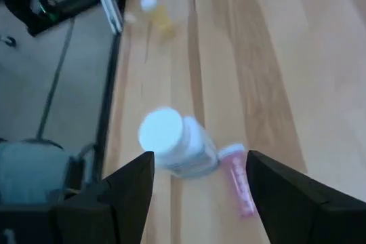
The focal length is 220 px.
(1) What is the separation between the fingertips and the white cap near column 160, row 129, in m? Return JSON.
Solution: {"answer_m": 0.068}
